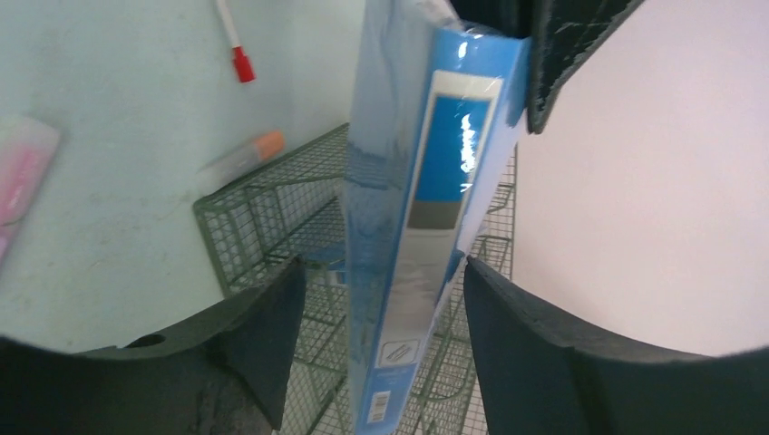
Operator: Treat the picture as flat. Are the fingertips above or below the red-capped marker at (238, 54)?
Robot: below
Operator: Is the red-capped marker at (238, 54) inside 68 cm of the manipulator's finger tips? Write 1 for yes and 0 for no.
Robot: 1
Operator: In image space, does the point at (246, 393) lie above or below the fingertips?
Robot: below
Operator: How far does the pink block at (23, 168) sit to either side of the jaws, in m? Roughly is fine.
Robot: 0.22 left
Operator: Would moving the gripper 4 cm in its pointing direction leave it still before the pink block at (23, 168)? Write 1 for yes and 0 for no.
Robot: 1
